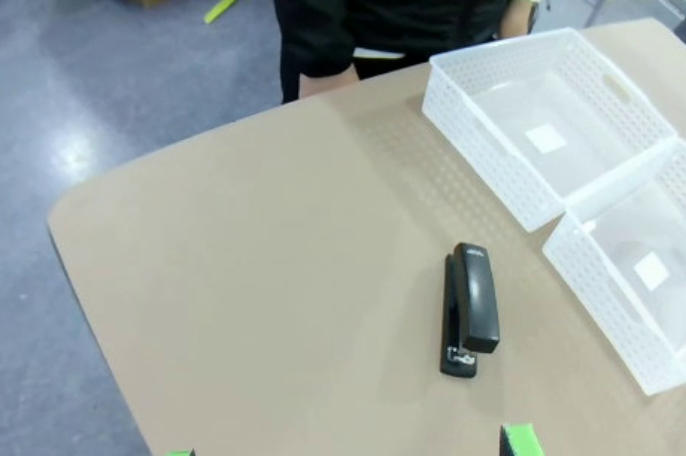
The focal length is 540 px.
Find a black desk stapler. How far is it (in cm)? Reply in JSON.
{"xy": [471, 315], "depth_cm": 42.2}
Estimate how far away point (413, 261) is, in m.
0.504
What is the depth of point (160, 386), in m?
0.419
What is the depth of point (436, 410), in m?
0.442
